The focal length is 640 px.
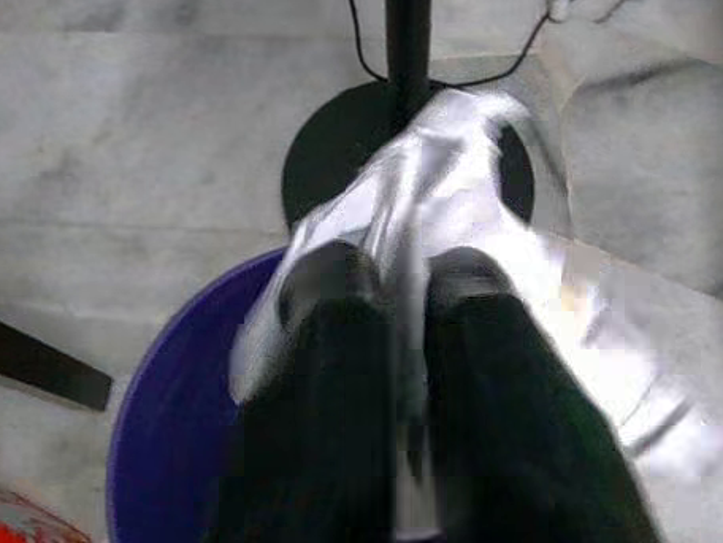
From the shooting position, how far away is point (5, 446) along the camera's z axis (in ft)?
2.17

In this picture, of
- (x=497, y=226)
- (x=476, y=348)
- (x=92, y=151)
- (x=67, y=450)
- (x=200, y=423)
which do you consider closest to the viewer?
(x=476, y=348)

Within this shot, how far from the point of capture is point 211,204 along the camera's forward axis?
749 millimetres

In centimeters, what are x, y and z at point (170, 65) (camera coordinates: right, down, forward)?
(-24.8, -26.6, 81.6)

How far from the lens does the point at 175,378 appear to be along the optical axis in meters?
0.41

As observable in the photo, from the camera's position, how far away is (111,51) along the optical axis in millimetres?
827

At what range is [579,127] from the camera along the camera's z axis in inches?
29.66

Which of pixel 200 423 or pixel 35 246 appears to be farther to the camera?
pixel 35 246

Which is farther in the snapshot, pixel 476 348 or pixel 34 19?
pixel 34 19

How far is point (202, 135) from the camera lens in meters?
0.78

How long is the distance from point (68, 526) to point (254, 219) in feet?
1.19

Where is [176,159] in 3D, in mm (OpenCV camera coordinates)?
(-225, -136, 772)

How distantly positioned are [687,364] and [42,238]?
2.366 ft

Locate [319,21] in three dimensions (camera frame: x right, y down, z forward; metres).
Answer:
(-0.055, -0.328, 0.828)

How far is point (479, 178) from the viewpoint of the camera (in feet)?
0.38

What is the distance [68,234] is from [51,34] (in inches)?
11.80

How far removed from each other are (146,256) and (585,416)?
2.363ft

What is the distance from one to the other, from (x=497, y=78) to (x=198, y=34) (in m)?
0.39

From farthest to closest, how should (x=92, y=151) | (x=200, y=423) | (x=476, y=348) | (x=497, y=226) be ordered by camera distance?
(x=92, y=151)
(x=200, y=423)
(x=497, y=226)
(x=476, y=348)

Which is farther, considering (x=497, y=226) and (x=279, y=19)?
(x=279, y=19)

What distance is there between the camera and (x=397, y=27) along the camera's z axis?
0.50 meters

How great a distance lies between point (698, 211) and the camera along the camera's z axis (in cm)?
71.4

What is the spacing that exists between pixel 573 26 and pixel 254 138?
1.399 ft
